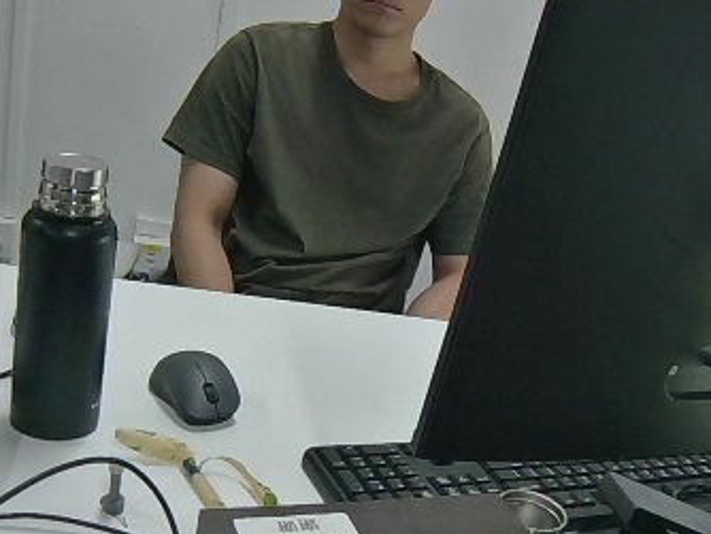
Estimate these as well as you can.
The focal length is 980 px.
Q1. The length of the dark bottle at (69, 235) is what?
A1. I'd put the dark bottle at (69, 235) at 0.231 metres.

